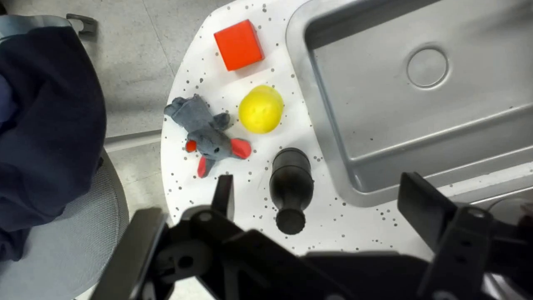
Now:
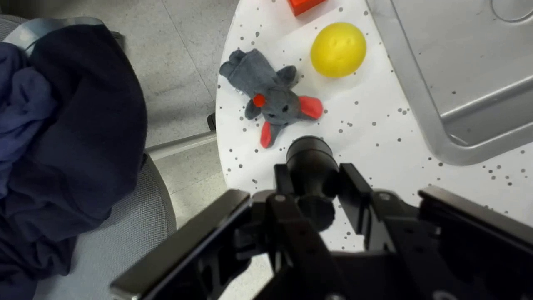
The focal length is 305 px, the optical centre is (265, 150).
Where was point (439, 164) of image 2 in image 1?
[343, 204]
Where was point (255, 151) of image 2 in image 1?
[194, 177]
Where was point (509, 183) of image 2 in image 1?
[395, 224]
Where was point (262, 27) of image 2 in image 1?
[206, 75]
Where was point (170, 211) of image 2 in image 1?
[124, 208]
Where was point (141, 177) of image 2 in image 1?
[97, 178]
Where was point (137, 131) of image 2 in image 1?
[94, 138]
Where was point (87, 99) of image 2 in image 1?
[46, 107]
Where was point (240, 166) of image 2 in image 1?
[179, 188]
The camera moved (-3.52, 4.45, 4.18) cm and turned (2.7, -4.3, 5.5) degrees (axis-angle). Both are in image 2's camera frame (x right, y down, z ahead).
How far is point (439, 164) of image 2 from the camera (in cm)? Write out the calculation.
Same point in image 1: (343, 204)
Lens distortion: small
Without the rotation = (343, 204) rotated by (-2.7, 4.3, -5.5) degrees = (374, 211)
Parallax in x = 374 - 439 = -65 px
Pixels from centre = 374 - 265 = 109 px
Depth = (focal length * move right - pixels from centre * move ahead) / parallax = (305 * (-3.52) - 109 * 4.18) / (-65) = (-1073.6 - 455.62) / (-65) = -1529.22 / (-65) = 23.5 cm
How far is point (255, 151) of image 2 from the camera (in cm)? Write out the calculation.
Same point in image 1: (194, 177)
Lens distortion: small
Without the rotation = (194, 177) rotated by (-2.7, 4.3, -5.5) degrees = (221, 197)
Parallax in y = 197 - 151 = 46 px
Pixels from centre = 197 - 150 = 47 px
Depth = (focal length * move down - pixels from centre * move ahead) / parallax = (305 * 4.45 - 47 * 4.18) / 46 = (1357.25 - 196.46) / 46 = 1160.79 / 46 = 25.2 cm
